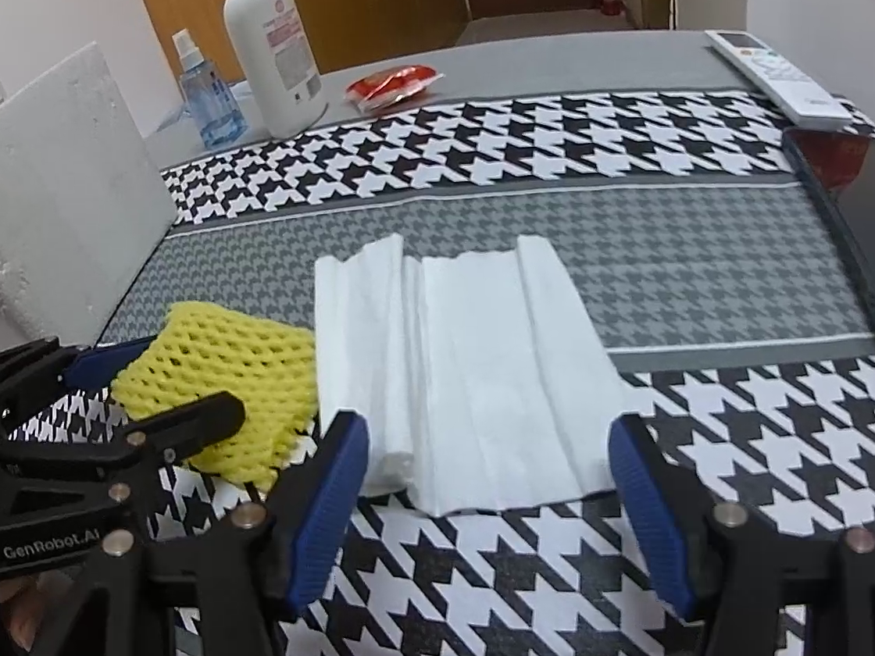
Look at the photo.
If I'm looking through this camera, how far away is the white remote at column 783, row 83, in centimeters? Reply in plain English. The z-distance from the camera to the white remote at column 783, row 83 is 27.0 centimeters.
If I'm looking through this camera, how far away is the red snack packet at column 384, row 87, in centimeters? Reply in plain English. The z-distance from the camera to the red snack packet at column 384, row 87 is 34.7 centimeters.
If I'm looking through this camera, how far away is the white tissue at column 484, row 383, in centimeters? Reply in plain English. The z-distance from the camera to the white tissue at column 484, row 383 is 16.8 centimeters.
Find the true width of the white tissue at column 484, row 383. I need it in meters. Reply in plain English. The true width of the white tissue at column 484, row 383 is 0.105 meters.
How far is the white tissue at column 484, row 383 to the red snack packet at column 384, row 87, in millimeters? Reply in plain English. The distance from the white tissue at column 484, row 383 to the red snack packet at column 384, row 87 is 277 millimeters.
